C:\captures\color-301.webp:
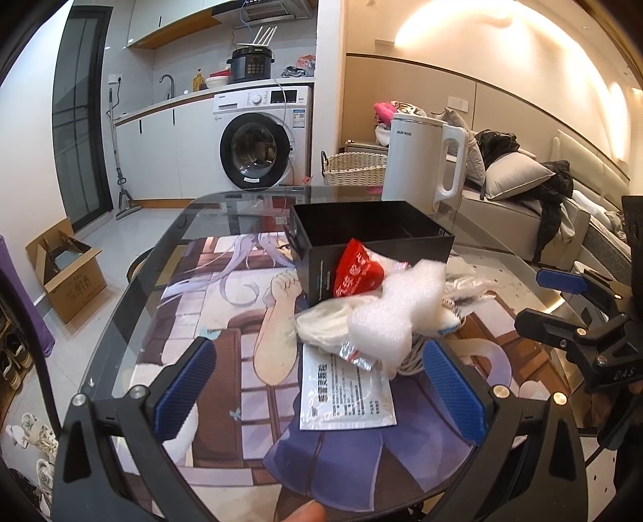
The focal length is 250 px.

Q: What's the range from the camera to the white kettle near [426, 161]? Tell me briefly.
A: Depth: 46.2 centimetres.
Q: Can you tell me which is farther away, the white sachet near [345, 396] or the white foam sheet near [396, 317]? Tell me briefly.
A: The more distant is the white sachet.
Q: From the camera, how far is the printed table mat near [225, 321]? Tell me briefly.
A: The depth is 23.8 centimetres.
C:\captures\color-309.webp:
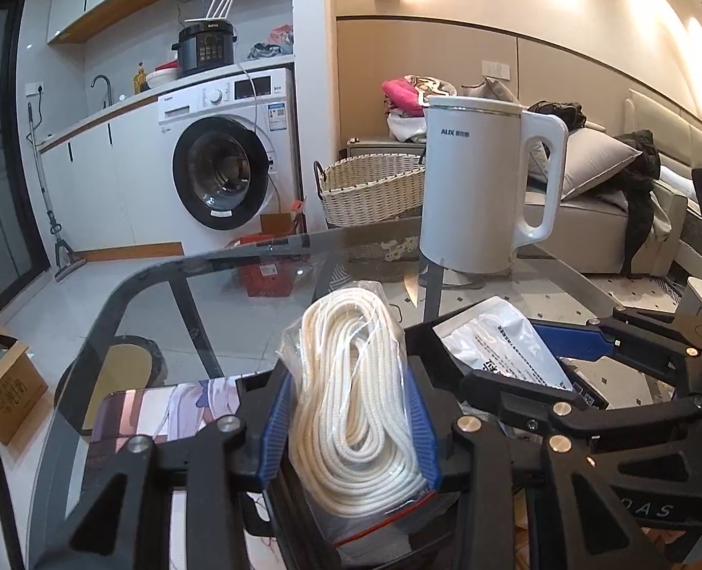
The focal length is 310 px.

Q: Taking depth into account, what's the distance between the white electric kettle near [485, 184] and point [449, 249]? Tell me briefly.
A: About 10.1 centimetres.
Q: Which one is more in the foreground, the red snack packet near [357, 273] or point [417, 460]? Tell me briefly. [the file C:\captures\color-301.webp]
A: The closer one is point [417, 460].
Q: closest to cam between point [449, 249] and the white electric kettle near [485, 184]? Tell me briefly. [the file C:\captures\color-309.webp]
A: The white electric kettle near [485, 184].
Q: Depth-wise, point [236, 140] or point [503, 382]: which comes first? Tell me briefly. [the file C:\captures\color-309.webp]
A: Point [503, 382] is closest.
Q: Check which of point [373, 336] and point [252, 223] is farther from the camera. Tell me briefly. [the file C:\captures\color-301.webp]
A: Point [252, 223] is the more distant one.
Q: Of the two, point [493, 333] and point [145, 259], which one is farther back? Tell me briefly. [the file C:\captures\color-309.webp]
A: My answer is point [145, 259].
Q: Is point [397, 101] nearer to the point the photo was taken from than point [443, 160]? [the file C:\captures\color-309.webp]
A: No
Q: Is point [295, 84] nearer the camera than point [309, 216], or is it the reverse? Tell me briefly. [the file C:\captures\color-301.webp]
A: Should be point [309, 216].
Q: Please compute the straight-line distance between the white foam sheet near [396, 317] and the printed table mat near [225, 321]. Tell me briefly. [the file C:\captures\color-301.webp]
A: My estimate is 17.9 centimetres.
